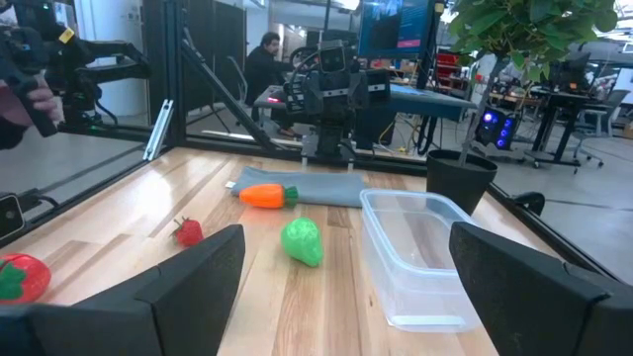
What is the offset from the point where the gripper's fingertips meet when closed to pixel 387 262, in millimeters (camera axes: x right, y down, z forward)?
(53, 58, 188)

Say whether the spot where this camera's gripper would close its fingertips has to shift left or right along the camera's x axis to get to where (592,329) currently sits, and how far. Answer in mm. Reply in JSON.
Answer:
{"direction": "right", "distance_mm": 39}

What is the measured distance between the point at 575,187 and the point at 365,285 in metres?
4.549

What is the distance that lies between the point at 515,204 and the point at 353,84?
0.392 meters

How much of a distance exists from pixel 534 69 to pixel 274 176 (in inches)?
17.72

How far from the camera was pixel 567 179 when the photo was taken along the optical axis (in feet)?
13.305

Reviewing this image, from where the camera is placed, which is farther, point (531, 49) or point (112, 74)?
point (112, 74)

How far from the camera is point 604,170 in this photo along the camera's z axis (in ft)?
15.326

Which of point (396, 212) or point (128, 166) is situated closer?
point (396, 212)

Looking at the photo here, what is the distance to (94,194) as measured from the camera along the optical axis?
0.497 metres

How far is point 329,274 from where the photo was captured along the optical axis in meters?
0.384

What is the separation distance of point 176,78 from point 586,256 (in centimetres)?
81.4

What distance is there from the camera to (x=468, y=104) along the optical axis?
1.166m

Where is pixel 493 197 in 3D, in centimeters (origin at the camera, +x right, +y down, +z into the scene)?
(37.6, 3.7, 68.7)

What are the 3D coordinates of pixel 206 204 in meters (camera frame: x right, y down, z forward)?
(-0.177, 0.039, 0.510)

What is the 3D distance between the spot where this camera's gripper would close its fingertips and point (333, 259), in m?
0.316

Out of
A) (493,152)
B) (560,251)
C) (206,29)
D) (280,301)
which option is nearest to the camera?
(280,301)

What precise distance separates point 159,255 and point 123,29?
4.223 meters

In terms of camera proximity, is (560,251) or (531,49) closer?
(531,49)

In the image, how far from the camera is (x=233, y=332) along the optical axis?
0.947 ft

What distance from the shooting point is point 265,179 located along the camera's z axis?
0.595 m

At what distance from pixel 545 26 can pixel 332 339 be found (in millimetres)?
463

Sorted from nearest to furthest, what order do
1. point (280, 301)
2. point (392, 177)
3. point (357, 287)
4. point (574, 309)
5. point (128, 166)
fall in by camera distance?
1. point (574, 309)
2. point (280, 301)
3. point (357, 287)
4. point (128, 166)
5. point (392, 177)

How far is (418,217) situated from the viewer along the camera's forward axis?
1.401ft

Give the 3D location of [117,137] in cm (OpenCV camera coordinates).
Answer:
(-48.1, -10.1, 76.5)

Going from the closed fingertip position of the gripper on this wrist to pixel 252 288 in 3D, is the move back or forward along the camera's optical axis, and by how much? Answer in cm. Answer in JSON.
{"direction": "forward", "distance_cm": 23.7}

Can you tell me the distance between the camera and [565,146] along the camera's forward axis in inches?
175.69
